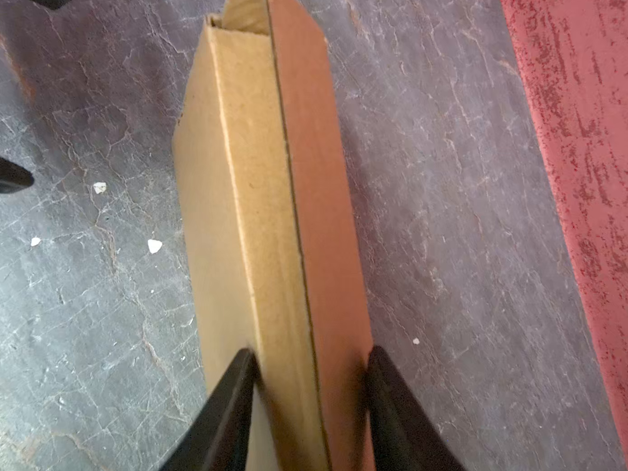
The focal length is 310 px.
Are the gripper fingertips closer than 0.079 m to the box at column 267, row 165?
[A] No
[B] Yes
[B] Yes
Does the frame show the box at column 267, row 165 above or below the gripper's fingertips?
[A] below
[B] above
[B] above
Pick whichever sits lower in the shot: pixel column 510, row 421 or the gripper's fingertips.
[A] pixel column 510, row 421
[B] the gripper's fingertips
[A] pixel column 510, row 421
